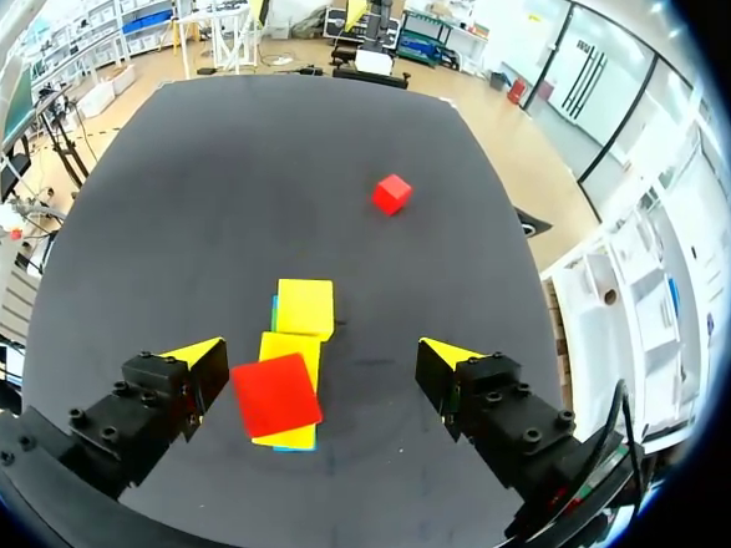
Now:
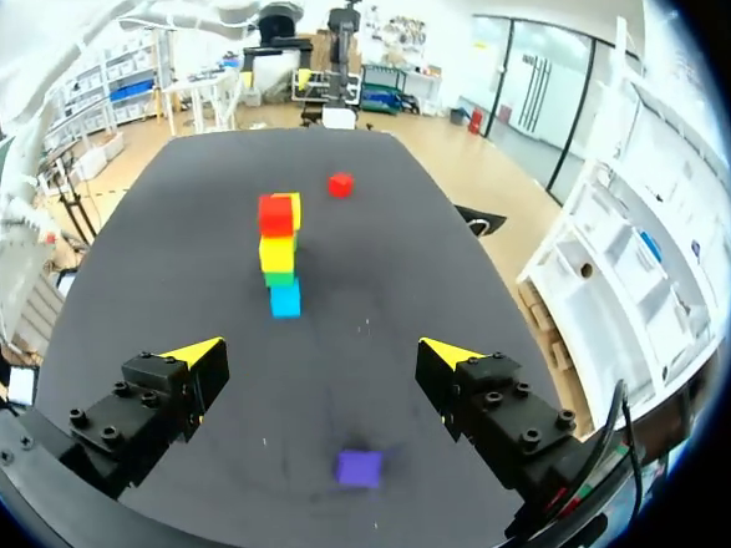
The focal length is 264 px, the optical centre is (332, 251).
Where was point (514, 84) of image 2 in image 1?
[563, 64]
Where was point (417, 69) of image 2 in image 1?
[463, 25]
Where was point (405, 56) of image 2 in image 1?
[451, 10]
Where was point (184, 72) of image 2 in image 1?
[205, 3]
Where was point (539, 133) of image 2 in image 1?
[581, 122]
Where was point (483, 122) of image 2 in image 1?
[524, 94]
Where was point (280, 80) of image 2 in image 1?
[312, 15]
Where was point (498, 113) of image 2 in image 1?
[540, 89]
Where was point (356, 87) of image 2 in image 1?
[395, 32]
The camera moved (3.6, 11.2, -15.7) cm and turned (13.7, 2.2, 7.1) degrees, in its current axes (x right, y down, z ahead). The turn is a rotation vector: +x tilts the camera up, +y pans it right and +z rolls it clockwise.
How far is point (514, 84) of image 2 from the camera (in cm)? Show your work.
Same point in image 1: (563, 64)
Lens distortion: too large to triangulate
Depth by eye: about 253.6 cm
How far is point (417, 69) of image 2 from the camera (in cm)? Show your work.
Same point in image 1: (463, 25)
Lens distortion: too large to triangulate
Depth by eye: about 323.2 cm
